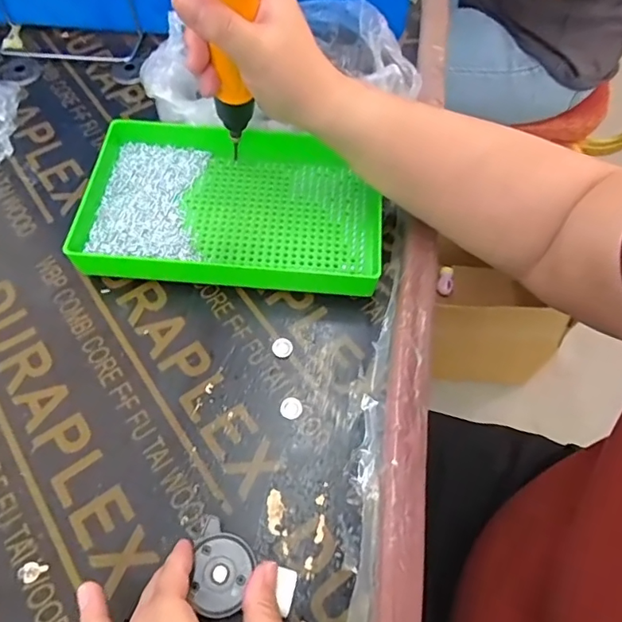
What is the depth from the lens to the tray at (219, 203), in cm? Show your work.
Edges: (81, 196), (382, 222)
Physical span across the view ≈ 26.2 cm
Span in pixels = √((382 − 81)² + (222 − 196)²) = 302 px
Focal length ≈ 510 px
Depth = focal length × physical span ÷ span in pixels = 510 × 26.2 ÷ 302 = 44.2 cm
